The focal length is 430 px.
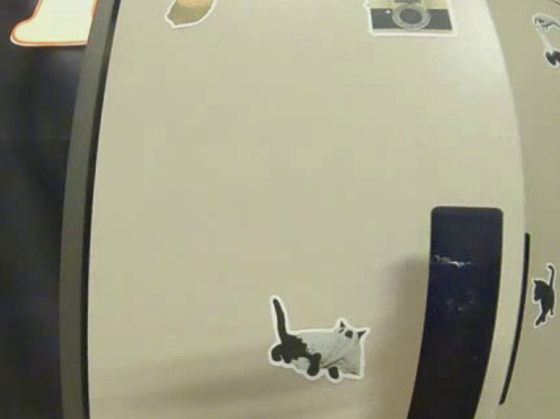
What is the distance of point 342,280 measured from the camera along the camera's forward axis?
197 mm

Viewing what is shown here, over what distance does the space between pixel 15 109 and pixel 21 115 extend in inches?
0.73

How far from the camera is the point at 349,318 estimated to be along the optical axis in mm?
194

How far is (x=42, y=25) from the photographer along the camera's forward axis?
547 mm

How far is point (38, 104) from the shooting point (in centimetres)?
55.9

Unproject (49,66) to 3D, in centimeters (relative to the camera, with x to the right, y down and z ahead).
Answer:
(-35.2, -27.2, 56.0)

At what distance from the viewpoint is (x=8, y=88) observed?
0.54 metres

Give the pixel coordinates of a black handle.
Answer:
(463, 333)

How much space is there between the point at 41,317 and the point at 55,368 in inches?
3.92

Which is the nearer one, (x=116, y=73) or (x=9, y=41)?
(x=116, y=73)

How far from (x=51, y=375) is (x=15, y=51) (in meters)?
0.61

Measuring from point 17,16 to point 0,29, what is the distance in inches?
1.53

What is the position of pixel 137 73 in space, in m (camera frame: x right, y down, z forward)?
(-0.084, -0.097, 0.235)

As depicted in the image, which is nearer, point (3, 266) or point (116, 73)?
point (116, 73)

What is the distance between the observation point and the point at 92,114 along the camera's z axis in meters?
0.23

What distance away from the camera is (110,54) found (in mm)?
240

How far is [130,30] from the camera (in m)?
0.24
